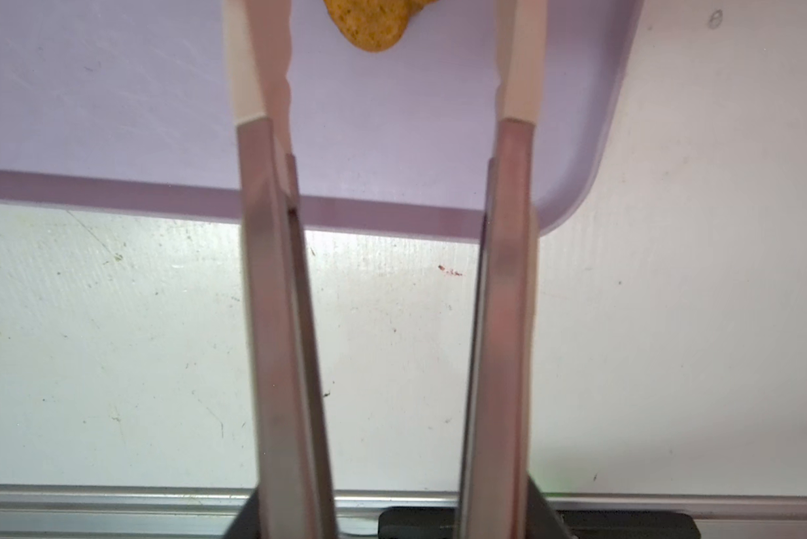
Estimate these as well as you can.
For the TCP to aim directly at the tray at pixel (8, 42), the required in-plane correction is 0.158 m left and 0.069 m up.
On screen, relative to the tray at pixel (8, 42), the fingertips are lower.
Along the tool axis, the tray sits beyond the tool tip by 0.122 m.
